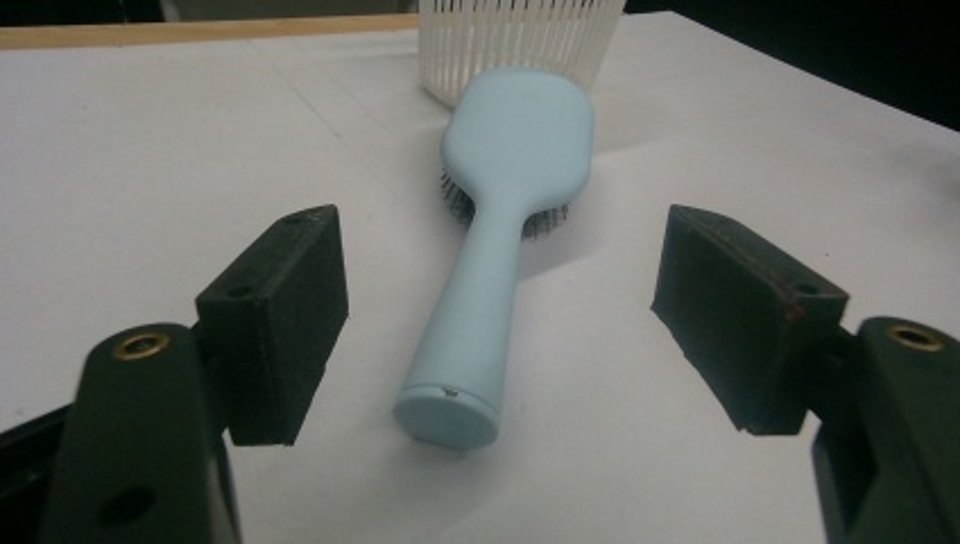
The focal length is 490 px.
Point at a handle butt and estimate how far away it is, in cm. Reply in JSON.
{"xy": [447, 413], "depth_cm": 13.5}
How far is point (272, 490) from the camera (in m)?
0.134
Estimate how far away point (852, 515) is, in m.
0.061
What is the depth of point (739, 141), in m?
0.369
